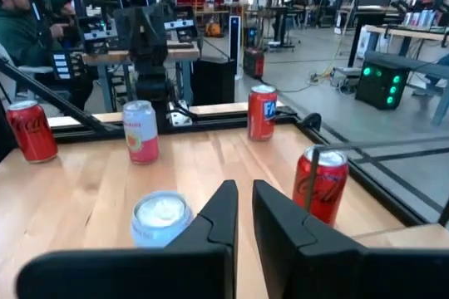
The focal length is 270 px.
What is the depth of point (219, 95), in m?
2.899
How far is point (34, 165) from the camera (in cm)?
55.9
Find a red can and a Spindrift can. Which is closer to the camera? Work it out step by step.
Red can: at (26, 115), depth ≈ 52.1 cm
Spindrift can: at (162, 217), depth ≈ 25.5 cm
Depths: 25.5 < 52.1
Closer to the camera: Spindrift can
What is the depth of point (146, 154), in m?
0.552
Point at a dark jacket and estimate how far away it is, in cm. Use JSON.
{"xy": [14, 24], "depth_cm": 174.6}
